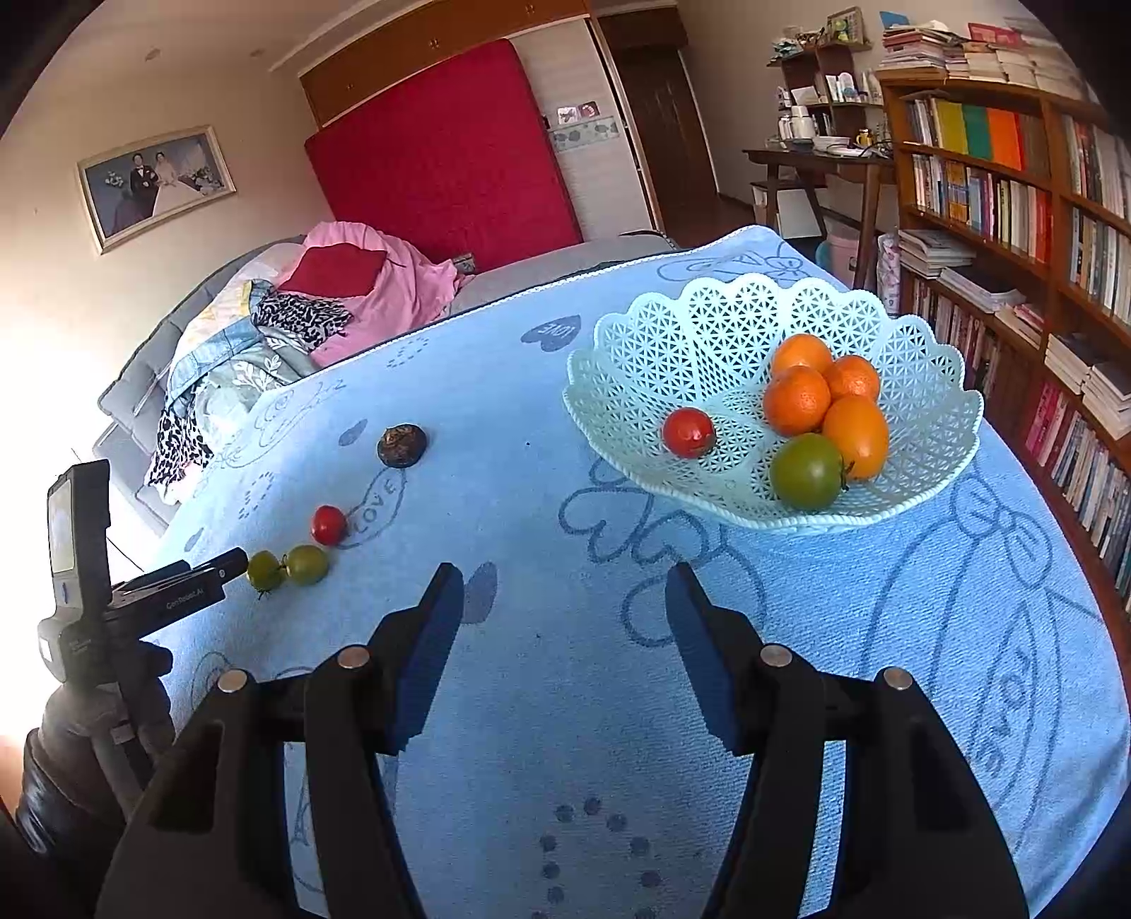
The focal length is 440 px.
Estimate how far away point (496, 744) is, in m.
0.155
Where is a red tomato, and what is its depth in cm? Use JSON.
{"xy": [689, 432], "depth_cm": 21.5}
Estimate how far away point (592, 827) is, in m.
0.118
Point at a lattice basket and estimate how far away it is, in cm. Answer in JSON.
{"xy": [700, 349], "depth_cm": 27.3}
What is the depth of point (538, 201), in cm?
263.5
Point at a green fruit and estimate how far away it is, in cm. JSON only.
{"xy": [806, 470], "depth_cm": 16.5}
